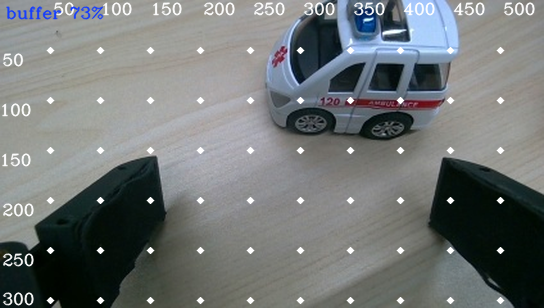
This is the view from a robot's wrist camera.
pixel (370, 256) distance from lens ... 91 mm.
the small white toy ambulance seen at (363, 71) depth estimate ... 83 mm.
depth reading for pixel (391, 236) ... 94 mm.
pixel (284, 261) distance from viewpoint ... 91 mm.
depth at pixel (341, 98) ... 91 mm.
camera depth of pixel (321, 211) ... 98 mm.
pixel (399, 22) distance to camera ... 82 mm.
